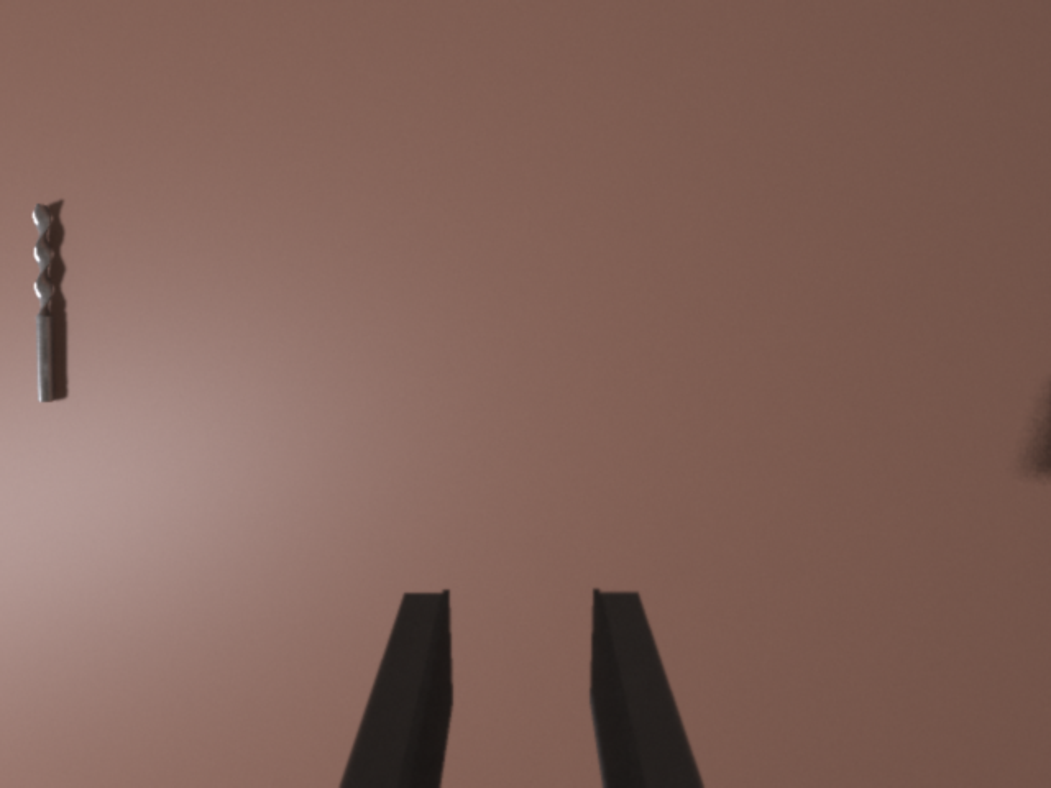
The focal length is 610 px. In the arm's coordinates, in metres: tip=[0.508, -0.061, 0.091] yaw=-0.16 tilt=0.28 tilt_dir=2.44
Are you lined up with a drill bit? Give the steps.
Drill bit: pixel (43, 314)
Going straight down, the gripper lands at: (585, 512)
Offset right in the picture ≈ -0.160 m
Offset up in the picture ≈ 0.050 m
Picture right, in the arm's axes = (cos(yaw), sin(yaw)) = (cos(-0.16), sin(-0.16)) = (0.987, -0.159)
Picture up, in the arm's axes = (-sin(yaw), cos(yaw)) = (0.159, 0.987)
Move = offset right · picture right + offset up · picture up = -0.160 · (0.987, -0.159) + 0.050 · (0.159, 0.987) = (-0.150, 0.075) m
Goal = tip + move = (0.508, -0.061) + (-0.150, 0.075) = (0.358, 0.014) m
Distance to move = √((-0.150)² + 0.075²) = 0.168 m
Lined up (within 0.02 m)? 0.168 ≥ 0.02, so no
